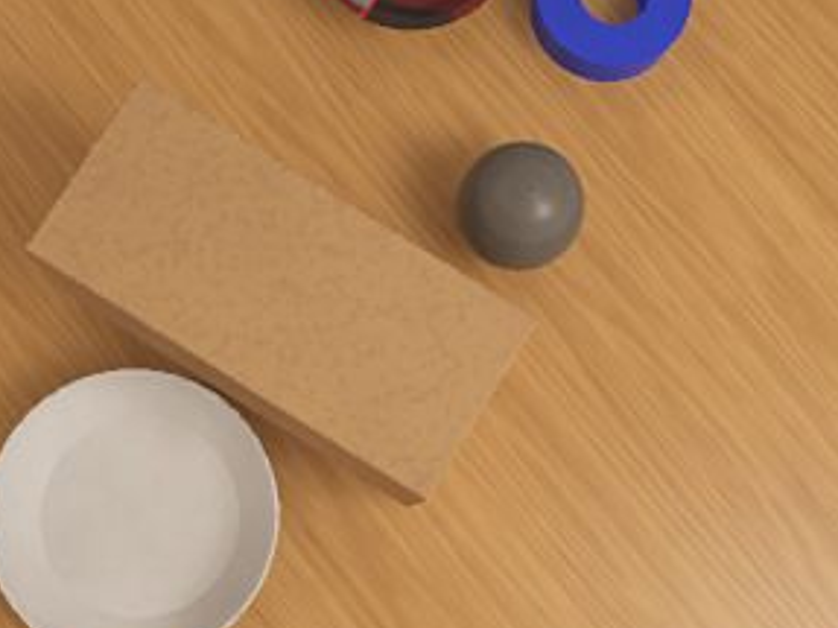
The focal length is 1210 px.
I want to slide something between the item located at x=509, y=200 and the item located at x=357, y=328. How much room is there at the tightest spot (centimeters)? 2.7
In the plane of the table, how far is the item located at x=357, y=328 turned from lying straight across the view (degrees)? 31
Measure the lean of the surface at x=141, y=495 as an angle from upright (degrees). 90
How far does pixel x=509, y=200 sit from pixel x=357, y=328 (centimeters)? 9.8
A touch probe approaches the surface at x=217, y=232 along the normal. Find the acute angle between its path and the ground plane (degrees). 90
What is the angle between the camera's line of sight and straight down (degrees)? 12
